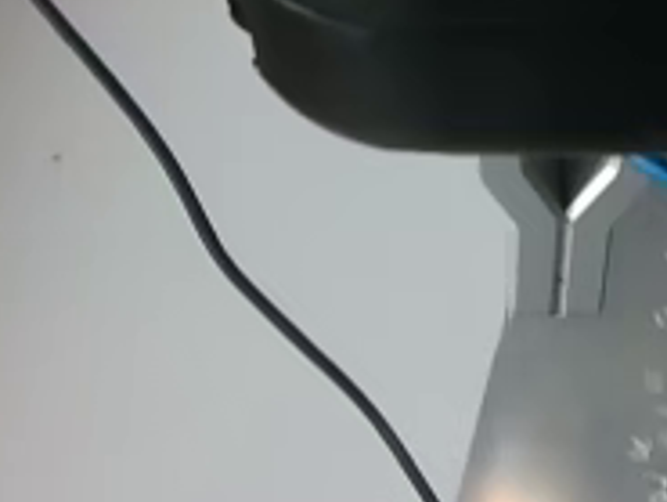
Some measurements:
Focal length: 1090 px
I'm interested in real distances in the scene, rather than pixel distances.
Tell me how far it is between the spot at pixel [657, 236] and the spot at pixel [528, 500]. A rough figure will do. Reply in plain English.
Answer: The distance from the spot at pixel [657, 236] to the spot at pixel [528, 500] is 0.09 m.
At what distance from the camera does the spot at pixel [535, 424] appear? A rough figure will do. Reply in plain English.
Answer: From the look of it, the spot at pixel [535, 424] is 0.31 m from the camera.
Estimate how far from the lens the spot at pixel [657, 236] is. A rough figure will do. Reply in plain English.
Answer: The spot at pixel [657, 236] appears at a camera distance of 0.32 m.
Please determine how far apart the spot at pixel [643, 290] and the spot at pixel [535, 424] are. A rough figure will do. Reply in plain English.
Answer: The spot at pixel [535, 424] lies at a distance from the spot at pixel [643, 290] of about 0.05 m.
